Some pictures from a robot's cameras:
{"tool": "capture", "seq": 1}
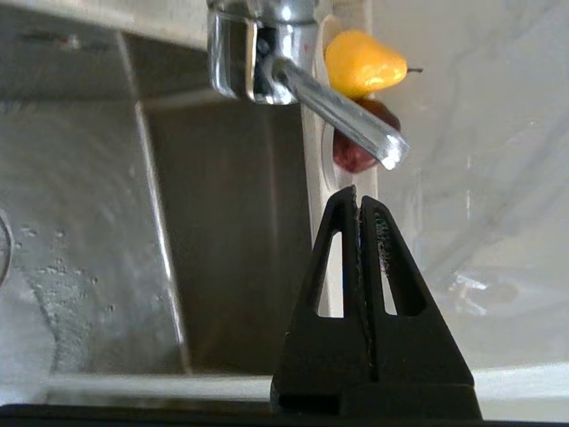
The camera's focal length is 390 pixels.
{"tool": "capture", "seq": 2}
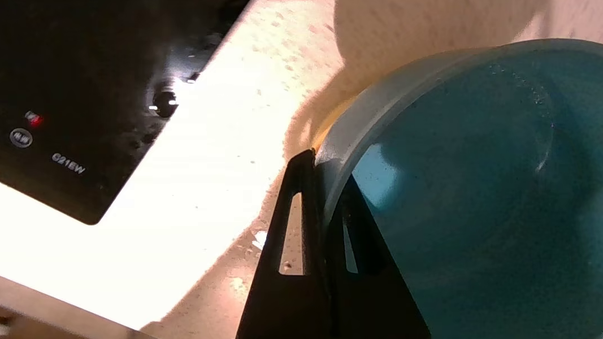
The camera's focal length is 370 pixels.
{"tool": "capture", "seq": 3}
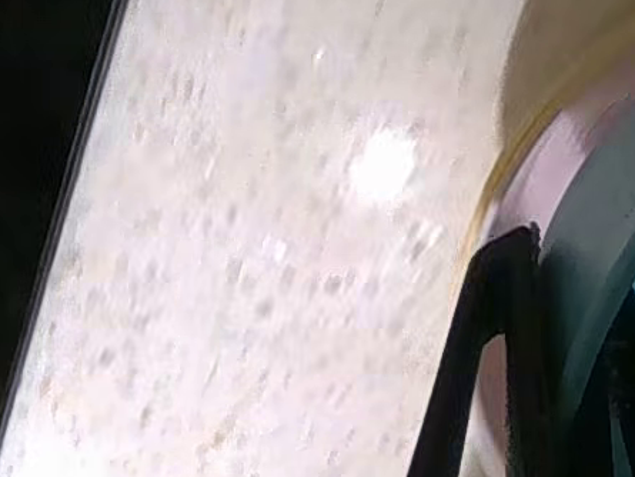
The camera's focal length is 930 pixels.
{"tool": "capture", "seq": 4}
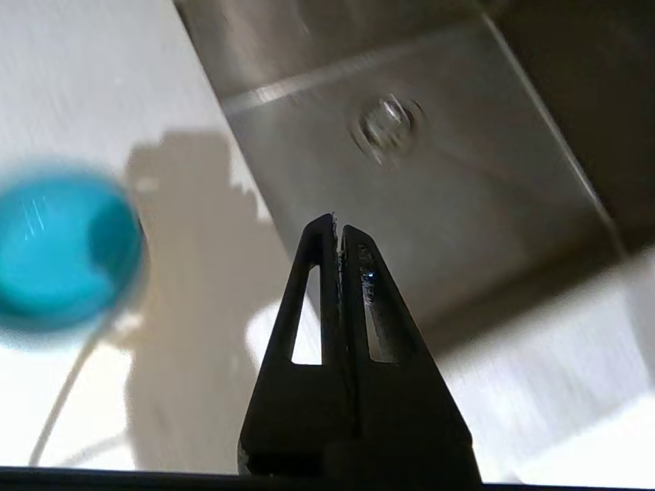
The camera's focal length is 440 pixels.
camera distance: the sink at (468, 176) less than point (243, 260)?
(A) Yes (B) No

(B)

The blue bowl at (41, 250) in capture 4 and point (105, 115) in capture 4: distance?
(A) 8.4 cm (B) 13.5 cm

(B)

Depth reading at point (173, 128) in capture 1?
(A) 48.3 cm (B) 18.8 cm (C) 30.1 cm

(A)

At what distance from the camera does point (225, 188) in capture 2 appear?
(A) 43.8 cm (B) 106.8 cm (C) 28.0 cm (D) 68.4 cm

(C)

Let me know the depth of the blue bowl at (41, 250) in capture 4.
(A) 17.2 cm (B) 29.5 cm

(B)

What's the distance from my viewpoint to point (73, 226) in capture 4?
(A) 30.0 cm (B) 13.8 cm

(A)

